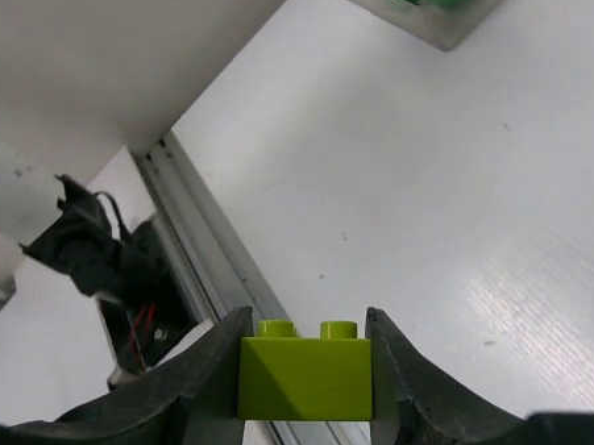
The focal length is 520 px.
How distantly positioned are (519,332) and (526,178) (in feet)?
0.39

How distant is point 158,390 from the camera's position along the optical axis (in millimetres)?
86

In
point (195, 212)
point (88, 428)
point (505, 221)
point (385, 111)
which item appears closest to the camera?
point (88, 428)

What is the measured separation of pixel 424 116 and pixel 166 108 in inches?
17.70

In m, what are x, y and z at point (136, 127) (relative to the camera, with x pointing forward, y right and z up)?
(0.784, -0.235, 0.139)

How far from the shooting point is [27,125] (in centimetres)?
72.3

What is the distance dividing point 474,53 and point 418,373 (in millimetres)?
437

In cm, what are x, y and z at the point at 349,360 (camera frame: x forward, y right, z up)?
(12.0, 1.2, -3.2)

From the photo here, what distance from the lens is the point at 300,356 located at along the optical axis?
12.1 cm

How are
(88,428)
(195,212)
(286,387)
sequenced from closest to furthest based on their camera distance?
(88,428)
(286,387)
(195,212)

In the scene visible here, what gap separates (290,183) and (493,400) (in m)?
0.30

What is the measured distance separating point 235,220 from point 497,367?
1.070 feet

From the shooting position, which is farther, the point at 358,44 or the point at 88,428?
the point at 358,44

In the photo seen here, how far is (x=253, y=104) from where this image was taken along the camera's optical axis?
0.65m

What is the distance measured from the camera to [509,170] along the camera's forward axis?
1.261ft

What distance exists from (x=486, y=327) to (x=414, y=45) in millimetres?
309

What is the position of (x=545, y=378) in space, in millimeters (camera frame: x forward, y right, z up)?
(299, 151, -95)

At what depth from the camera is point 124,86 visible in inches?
29.40

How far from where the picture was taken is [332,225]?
0.47 metres

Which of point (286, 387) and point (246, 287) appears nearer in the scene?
point (286, 387)

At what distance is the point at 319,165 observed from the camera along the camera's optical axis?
0.52 metres

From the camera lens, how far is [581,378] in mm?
287

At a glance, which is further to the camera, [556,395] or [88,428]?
[556,395]
